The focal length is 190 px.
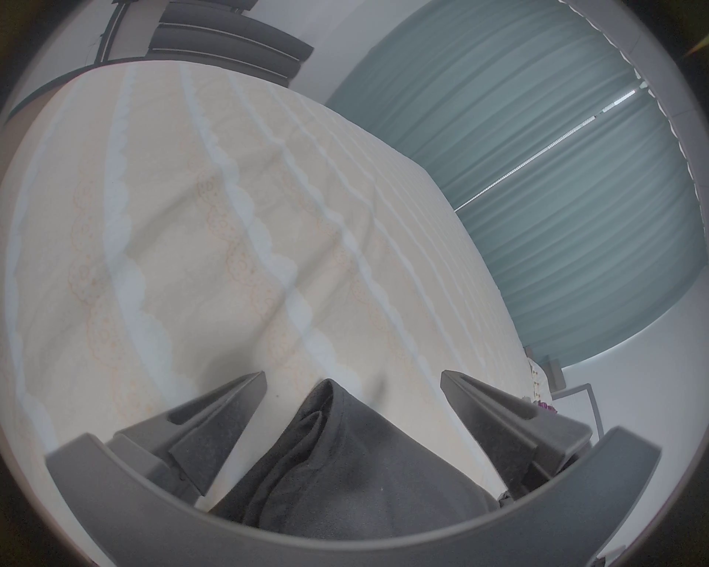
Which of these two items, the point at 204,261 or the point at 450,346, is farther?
the point at 450,346

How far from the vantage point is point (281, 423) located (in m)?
0.08

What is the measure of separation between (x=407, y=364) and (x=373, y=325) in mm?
50

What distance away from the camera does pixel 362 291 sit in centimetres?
15.7

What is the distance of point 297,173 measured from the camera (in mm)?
170

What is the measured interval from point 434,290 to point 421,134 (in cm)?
158.5

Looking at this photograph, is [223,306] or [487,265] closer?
[223,306]

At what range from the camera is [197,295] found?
77mm

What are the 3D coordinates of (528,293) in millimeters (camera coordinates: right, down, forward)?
(1379, 79, 1171)

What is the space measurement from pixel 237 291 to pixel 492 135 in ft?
5.67

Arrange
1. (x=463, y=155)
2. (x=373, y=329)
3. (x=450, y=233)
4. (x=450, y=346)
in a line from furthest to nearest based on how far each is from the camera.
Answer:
1. (x=463, y=155)
2. (x=450, y=233)
3. (x=450, y=346)
4. (x=373, y=329)

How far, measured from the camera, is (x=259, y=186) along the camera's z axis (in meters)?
0.13

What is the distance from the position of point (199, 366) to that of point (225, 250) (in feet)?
0.20

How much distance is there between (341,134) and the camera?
32.3cm

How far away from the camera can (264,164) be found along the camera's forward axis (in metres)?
0.14

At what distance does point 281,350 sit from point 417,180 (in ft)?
2.34

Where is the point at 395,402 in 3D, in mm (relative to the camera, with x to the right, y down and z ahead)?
(32, 91, 129)

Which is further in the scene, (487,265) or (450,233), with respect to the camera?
(487,265)

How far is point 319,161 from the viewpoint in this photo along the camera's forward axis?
0.692ft

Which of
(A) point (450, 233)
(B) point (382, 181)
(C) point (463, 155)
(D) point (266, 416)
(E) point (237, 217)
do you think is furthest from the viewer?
(C) point (463, 155)

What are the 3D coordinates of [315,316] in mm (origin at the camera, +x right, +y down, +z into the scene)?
(-24, 21, 118)

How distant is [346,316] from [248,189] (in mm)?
119

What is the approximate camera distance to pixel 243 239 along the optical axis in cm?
10.6
